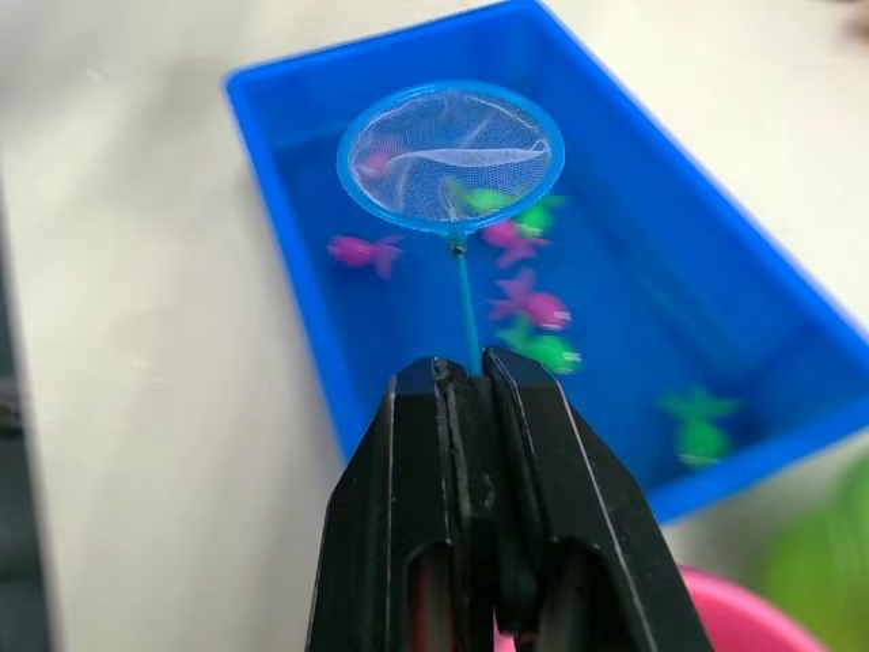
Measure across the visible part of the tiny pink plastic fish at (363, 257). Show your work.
Physical size: about 3.2 cm
Endpoints: (334, 257), (397, 257)
Apparent size = 397 - 334 = 63 px
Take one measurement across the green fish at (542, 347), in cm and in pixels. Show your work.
Physical size: about 3.5 cm
Endpoints: (512, 329), (577, 368)
Apparent size = sqrt((577 - 512)^2 + (368 - 329)^2) = 76 px
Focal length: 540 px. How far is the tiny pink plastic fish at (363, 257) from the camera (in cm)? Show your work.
Distance from the camera = focal length * physical size / apparent size = 540 * 3.2 / 63 = 27.4 cm
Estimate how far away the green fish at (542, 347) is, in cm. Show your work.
Distance from the camera = focal length * physical size / apparent size = 540 * 3.5 / 76 = 24.9 cm
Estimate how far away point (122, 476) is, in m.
0.24
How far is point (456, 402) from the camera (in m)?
0.07
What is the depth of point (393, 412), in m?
0.07
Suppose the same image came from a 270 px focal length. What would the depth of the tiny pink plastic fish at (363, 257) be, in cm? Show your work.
Distance from the camera = focal length * physical size / apparent size = 270 * 3.2 / 63 = 13.7 cm
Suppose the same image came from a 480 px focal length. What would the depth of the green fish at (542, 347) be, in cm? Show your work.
Distance from the camera = focal length * physical size / apparent size = 480 * 3.5 / 76 = 22.1 cm
